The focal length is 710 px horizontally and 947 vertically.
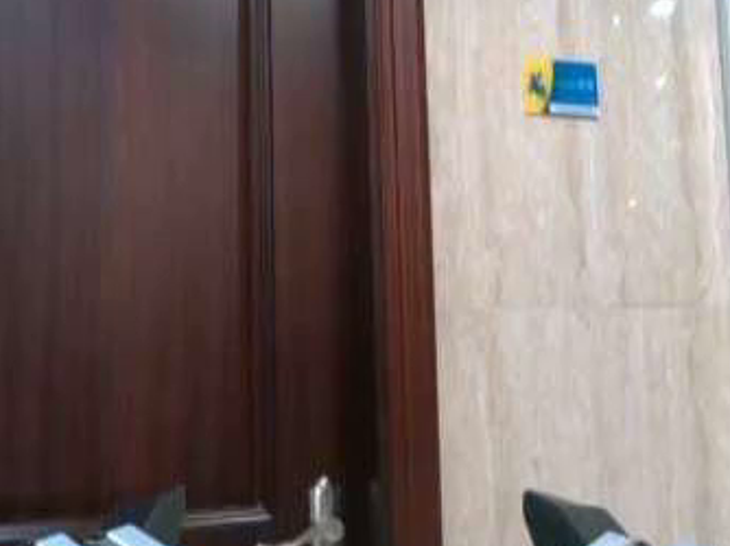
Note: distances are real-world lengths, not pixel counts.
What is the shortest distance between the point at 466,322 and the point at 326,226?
217mm

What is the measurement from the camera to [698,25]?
1.109m

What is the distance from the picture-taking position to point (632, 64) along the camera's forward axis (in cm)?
106.6

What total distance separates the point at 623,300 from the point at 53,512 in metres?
0.787

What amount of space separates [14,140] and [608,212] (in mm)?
805

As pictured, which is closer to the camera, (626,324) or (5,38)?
(5,38)

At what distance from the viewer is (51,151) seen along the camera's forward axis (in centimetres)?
89.4

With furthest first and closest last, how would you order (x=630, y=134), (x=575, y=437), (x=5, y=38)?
(x=630, y=134), (x=575, y=437), (x=5, y=38)

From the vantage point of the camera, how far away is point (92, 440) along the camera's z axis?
883mm

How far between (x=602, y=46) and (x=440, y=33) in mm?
253

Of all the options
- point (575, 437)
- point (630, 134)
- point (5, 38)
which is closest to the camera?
point (5, 38)

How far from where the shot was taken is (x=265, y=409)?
0.952 metres

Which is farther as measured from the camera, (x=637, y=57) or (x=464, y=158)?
(x=637, y=57)

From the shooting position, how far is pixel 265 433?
949mm

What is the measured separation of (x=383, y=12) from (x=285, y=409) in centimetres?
41.8

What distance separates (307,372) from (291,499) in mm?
129

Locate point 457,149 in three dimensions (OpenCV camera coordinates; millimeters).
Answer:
(127, -126, 967)

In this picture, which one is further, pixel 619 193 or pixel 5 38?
pixel 619 193

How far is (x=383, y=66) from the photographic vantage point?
3.074 ft

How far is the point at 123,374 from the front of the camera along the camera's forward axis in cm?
90.1

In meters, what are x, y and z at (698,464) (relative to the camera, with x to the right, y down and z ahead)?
(0.470, 0.201, 1.028)

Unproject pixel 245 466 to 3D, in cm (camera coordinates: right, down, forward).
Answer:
(-15.5, 19.1, 94.0)

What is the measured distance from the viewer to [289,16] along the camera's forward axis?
1009 millimetres
